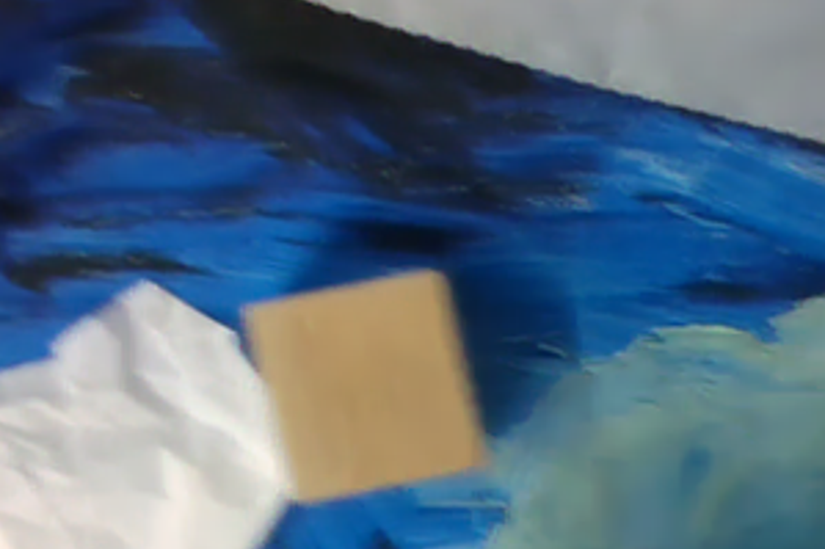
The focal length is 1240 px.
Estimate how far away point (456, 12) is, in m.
0.386
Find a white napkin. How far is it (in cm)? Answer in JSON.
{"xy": [9, 531], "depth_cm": 42.0}
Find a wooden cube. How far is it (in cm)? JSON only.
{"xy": [360, 351], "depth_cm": 36.6}
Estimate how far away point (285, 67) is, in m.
0.409
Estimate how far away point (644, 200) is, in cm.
41.9
